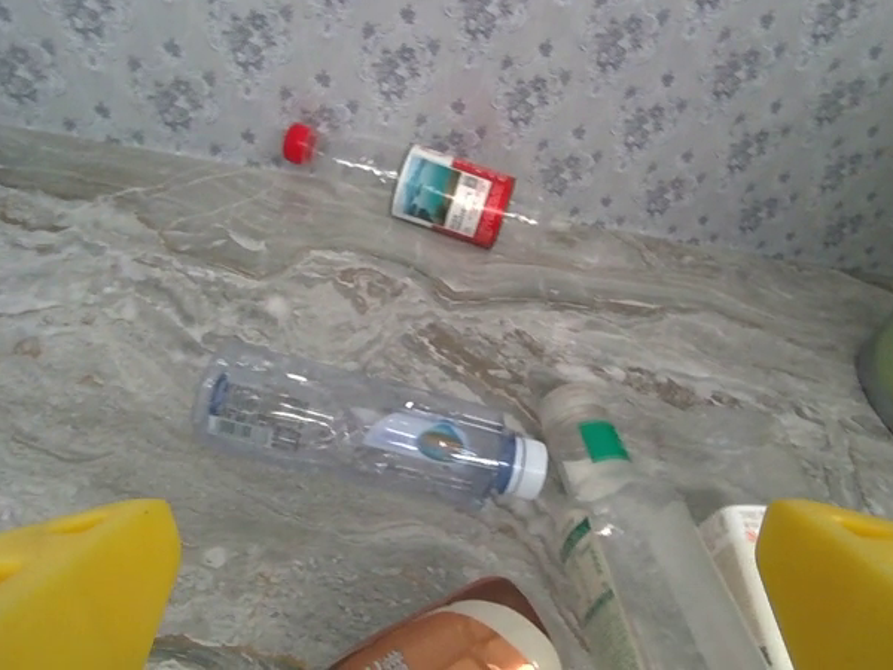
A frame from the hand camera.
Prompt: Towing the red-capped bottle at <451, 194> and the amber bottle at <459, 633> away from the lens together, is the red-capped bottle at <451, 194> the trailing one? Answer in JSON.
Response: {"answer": "no"}

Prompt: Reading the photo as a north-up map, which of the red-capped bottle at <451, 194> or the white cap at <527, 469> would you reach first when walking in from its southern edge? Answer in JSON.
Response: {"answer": "the white cap"}

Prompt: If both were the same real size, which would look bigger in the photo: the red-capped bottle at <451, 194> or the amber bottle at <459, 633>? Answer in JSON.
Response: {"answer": "the amber bottle"}

